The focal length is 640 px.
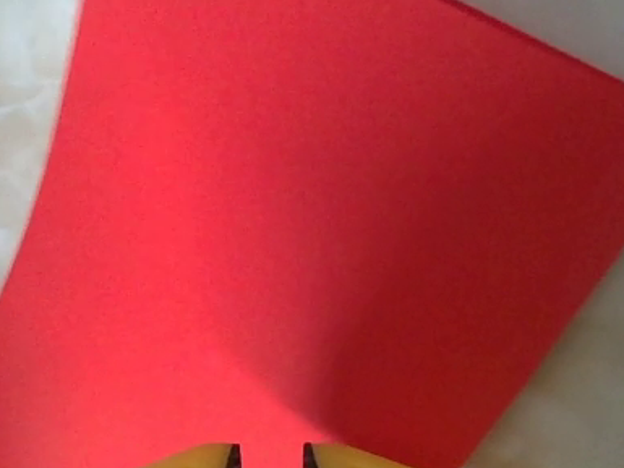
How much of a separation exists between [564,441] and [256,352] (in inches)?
1.92

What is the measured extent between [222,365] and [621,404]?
6.3 cm

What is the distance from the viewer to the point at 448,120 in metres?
0.08

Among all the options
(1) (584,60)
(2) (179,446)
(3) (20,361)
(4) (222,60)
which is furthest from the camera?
(3) (20,361)

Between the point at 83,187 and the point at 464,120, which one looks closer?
the point at 464,120

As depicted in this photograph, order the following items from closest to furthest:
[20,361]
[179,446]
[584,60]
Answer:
[584,60] < [179,446] < [20,361]

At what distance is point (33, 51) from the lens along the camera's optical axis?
126mm

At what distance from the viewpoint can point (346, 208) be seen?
9.4 cm

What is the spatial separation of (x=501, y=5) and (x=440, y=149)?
19mm

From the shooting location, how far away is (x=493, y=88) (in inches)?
3.18

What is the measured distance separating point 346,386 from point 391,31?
0.176 ft

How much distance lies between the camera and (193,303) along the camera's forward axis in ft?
0.37

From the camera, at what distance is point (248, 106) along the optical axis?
99 millimetres

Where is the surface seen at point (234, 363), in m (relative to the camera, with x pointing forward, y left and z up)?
(0.112, 0.014, -0.023)

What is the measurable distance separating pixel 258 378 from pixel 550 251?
2.09 inches

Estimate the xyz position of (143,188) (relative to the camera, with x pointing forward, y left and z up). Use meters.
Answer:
(0.114, 0.031, 0.008)

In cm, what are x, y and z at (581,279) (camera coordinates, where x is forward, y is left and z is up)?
(8.2, -3.3, -0.6)

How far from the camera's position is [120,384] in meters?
0.13

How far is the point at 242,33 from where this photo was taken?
9.7 centimetres

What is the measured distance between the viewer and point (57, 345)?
0.13 meters

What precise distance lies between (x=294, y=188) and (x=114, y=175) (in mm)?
40

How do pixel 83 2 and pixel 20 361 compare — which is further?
pixel 20 361

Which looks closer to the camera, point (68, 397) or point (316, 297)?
point (316, 297)
